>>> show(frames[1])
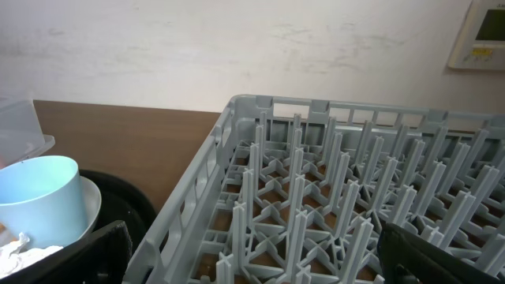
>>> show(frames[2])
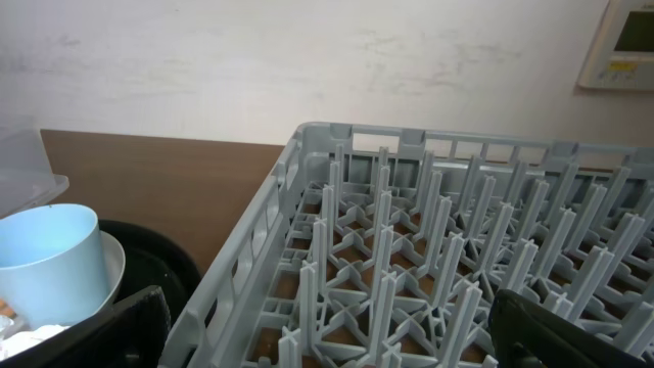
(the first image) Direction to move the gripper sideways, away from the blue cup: right.
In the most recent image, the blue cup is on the left.
